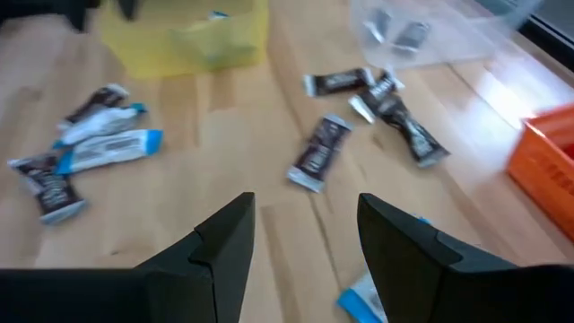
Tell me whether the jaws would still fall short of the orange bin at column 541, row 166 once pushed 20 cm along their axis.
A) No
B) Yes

A

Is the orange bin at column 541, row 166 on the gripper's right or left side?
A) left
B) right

B

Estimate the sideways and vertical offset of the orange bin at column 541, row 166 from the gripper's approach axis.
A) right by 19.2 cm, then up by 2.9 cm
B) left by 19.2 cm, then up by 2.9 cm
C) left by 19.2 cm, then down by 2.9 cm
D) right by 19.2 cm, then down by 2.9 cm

D

